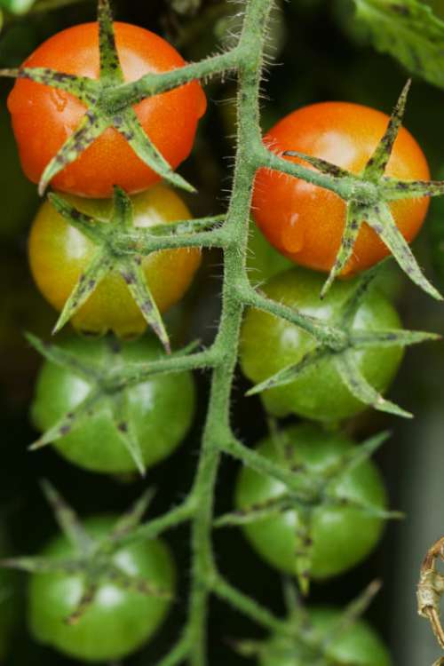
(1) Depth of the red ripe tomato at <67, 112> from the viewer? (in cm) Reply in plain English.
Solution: The distance from the camera to the red ripe tomato at <67, 112> is 19.3 centimetres.
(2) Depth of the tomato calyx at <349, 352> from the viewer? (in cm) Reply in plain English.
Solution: The distance from the camera to the tomato calyx at <349, 352> is 20.1 centimetres.
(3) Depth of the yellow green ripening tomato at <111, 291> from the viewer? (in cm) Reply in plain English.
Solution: The distance from the camera to the yellow green ripening tomato at <111, 291> is 21.0 centimetres.
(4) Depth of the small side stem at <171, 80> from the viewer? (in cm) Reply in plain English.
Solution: The distance from the camera to the small side stem at <171, 80> is 18.2 centimetres.
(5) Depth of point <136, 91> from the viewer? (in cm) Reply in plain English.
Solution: The distance from the camera to point <136, 91> is 18.2 centimetres.
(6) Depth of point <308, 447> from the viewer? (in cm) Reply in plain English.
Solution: The distance from the camera to point <308, 447> is 24.2 centimetres.
